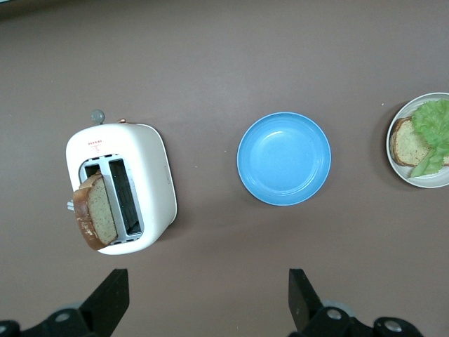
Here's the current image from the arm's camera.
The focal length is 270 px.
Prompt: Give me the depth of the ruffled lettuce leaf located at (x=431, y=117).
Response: That's 560mm.

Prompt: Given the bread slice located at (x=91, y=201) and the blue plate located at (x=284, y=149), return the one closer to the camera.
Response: Going with the bread slice.

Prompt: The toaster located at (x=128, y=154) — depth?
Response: Around 444mm.

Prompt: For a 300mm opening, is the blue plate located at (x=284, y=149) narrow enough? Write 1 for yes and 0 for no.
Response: 1

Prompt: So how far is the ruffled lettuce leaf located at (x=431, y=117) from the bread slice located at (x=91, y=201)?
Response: Estimated: 663mm.

